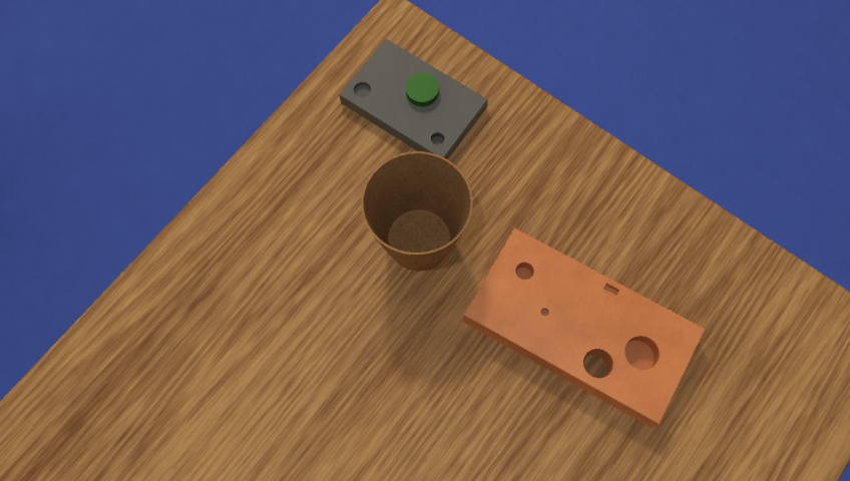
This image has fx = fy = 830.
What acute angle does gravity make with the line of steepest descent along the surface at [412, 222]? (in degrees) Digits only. 90
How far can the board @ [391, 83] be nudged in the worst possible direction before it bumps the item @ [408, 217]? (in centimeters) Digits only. 5
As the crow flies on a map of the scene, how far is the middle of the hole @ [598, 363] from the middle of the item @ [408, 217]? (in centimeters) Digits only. 19
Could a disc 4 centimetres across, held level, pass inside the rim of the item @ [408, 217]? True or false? True
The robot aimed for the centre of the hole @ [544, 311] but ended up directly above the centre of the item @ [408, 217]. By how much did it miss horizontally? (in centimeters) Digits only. 13
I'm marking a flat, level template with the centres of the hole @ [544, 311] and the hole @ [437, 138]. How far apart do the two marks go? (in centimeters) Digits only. 20
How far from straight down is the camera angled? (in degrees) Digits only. 20
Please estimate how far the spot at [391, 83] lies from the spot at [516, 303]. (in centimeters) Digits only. 25
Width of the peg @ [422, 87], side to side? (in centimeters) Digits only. 3
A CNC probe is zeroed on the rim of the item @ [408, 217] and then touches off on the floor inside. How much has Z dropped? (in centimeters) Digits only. 9
